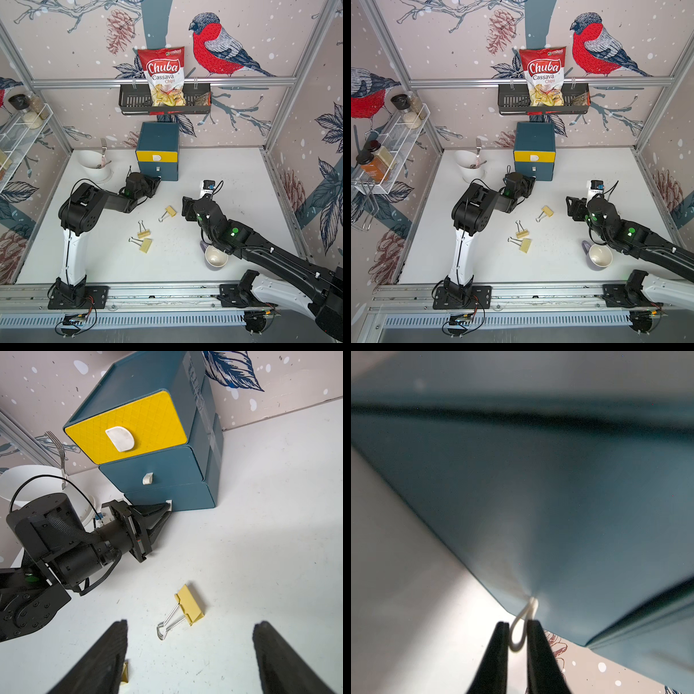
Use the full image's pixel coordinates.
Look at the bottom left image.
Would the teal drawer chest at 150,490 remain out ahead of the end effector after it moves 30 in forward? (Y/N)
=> N.
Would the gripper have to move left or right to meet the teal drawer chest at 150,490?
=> Left.
